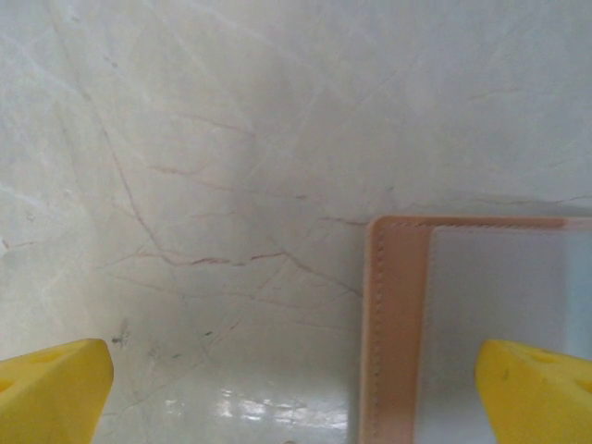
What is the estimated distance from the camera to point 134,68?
10.6 cm

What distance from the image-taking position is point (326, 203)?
0.109 meters

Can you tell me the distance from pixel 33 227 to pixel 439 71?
0.428 ft

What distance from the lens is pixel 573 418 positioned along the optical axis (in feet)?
0.206

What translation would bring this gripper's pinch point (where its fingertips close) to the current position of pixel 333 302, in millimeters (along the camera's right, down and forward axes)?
(12, -11, 18)

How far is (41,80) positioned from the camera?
105 millimetres

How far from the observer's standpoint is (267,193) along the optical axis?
109 mm

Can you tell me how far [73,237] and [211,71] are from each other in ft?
0.210

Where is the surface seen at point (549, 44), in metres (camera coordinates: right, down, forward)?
(0.079, -0.055, 0.110)

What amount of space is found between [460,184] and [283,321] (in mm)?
68

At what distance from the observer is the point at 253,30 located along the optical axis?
10.7 centimetres

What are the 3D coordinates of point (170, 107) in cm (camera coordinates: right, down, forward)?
(-3.6, -3.4, 10.7)

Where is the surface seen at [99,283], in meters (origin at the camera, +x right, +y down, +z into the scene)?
(-0.057, 0.018, 0.108)

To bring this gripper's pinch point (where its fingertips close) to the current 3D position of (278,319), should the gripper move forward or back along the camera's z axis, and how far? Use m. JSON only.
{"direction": "forward", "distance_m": 0.017}

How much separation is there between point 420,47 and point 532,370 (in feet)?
0.299

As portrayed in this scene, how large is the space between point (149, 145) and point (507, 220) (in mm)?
111

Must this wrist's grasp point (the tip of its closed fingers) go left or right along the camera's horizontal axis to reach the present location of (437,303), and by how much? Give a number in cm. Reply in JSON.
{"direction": "right", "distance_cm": 4.4}

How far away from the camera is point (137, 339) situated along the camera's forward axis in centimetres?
10.9

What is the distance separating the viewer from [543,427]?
0.229 ft

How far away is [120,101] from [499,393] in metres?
0.127

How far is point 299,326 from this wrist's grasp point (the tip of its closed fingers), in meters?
0.018

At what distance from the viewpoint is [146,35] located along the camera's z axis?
106 millimetres
